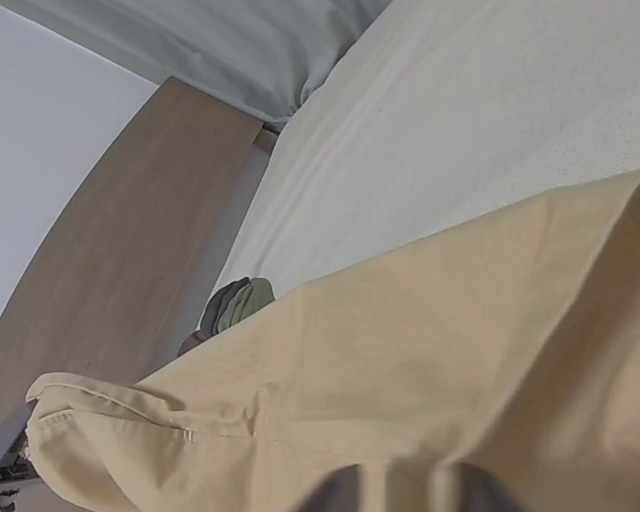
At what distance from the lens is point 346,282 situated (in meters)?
0.195

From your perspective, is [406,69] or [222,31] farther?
[222,31]

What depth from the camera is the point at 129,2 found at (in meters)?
1.147

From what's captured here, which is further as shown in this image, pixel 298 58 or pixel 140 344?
pixel 298 58

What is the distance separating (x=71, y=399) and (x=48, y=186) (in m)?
1.098

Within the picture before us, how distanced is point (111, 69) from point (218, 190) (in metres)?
0.677

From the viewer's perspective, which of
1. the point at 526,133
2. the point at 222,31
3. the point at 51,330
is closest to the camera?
the point at 526,133

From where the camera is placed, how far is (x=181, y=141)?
4.174 feet

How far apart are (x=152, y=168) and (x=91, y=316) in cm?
48.0

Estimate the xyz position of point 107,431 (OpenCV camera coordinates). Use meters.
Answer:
(-0.136, 0.105, 0.224)

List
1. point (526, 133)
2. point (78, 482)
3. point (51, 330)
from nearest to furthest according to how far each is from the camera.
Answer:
point (526, 133) < point (78, 482) < point (51, 330)

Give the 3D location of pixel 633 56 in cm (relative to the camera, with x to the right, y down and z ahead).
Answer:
(15.2, -10.4, 14.4)

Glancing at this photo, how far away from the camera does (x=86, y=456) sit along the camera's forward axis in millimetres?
249

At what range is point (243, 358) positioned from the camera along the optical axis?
0.759 ft

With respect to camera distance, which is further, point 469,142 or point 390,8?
point 390,8

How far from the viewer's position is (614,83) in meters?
0.150

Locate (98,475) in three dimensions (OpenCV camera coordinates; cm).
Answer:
(-16.5, 15.2, 24.7)

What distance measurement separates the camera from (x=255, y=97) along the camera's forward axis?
137.7 centimetres

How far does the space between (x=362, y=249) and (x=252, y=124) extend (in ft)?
3.974

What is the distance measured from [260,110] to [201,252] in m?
0.580

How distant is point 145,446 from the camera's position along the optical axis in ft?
0.711

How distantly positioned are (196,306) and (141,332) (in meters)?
0.169

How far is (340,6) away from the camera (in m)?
1.034
